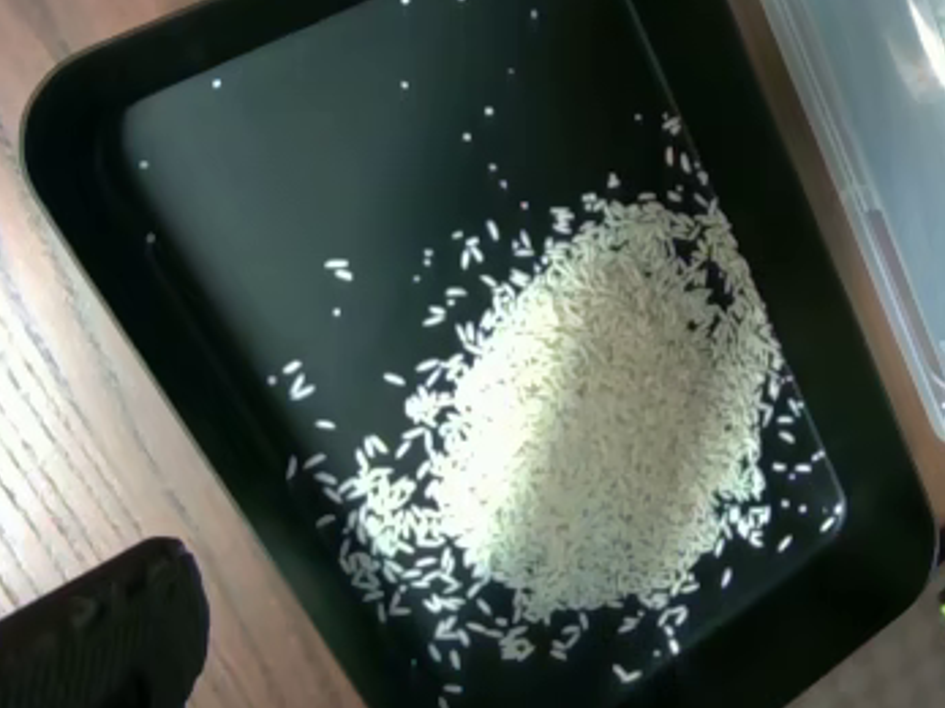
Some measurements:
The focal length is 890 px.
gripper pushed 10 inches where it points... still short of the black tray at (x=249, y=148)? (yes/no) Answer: No
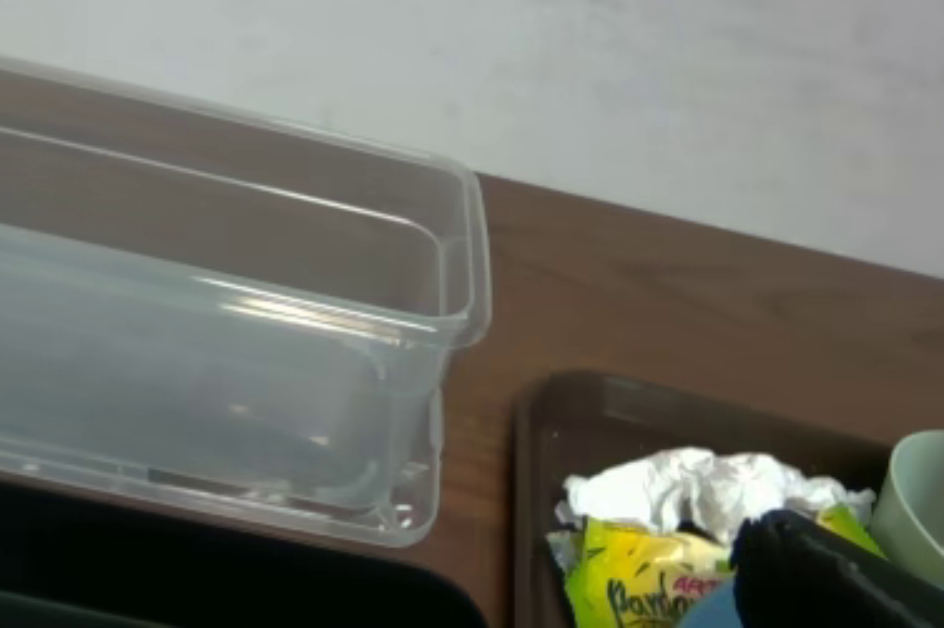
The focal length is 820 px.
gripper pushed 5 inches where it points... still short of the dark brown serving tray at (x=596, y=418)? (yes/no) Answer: Yes
